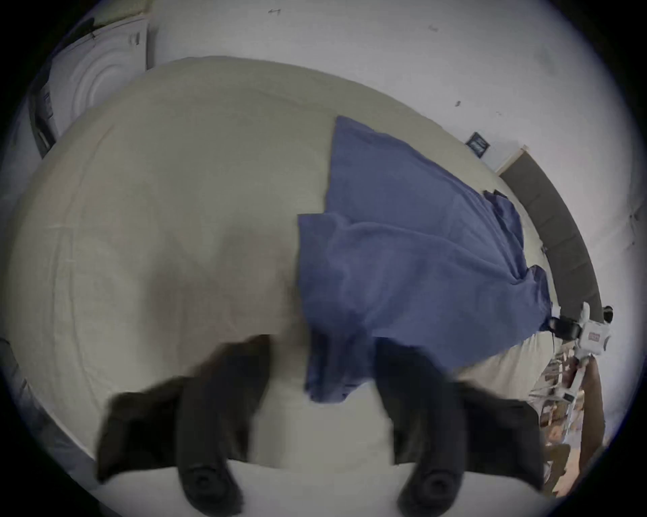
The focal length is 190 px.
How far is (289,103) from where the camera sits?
0.243m

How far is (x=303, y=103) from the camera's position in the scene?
10.14 inches

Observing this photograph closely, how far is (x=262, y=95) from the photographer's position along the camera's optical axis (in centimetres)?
23.4

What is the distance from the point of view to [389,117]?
1.245 ft

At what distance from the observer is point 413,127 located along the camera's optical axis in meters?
0.425

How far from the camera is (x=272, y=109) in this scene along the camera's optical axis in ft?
0.726

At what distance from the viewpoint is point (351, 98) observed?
369mm

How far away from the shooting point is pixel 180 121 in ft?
0.543

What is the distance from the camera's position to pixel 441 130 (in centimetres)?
64.7

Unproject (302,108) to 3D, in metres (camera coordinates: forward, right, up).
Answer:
(0.245, -0.035, 0.244)
